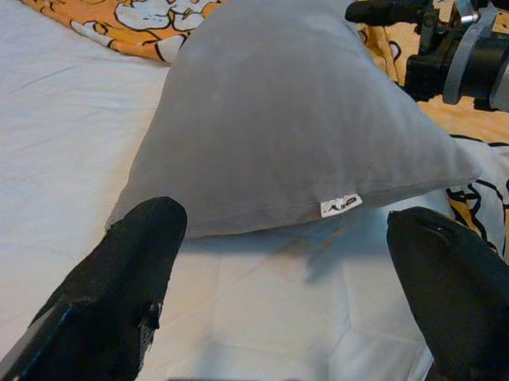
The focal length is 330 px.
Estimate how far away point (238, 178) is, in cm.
23.8
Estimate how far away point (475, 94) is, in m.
0.268
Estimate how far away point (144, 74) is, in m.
0.531
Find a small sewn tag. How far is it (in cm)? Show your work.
Pixel: (342, 204)
Opposite edges: (321, 211), (361, 199)
Size in pixels = √((361 - 321)² + (211 - 199)²) = 42 px
True size ≈ 3.0 cm
Distance = focal length × true size / size in pixels = 330 × 3.0 / 42 = 23.6 cm
